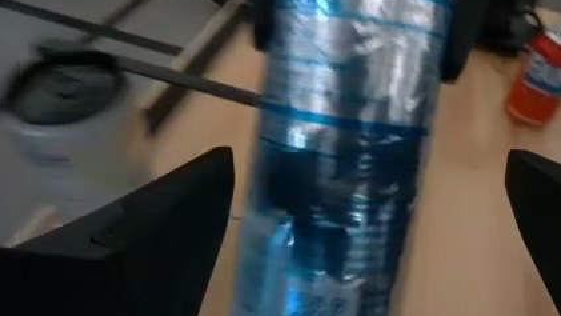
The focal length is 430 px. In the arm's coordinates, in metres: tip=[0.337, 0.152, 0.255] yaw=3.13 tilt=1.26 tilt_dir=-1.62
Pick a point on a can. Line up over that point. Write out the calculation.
Can: at (557, 62)
Going straight down, the gripper lands at: (382, 172)
Gap right in the image ≈ 0.252 m
Gap up in the image ≈ 0.331 m
Image right, in the arm's axes = (cos(yaw), sin(yaw)) = (cos(3.13), sin(3.13)) = (-1.000, 0.012)
Image up, in the arm's axes = (-sin(yaw), cos(yaw)) = (-0.012, -1.000)
Move = gap right * image right + gap up * image up = 0.252 * (-1.000, 0.012) + 0.331 * (-0.012, -1.000) = (-0.256, -0.328) m
New position = tip + move = (0.337, 0.152) + (-0.256, -0.328) = (0.081, -0.176) m
Distance to move = sqrt((-0.256)^2 + (-0.328)^2) = 0.416 m
Lined up to begin with (within 0.02 m)? 0.416 >= 0.02, so no
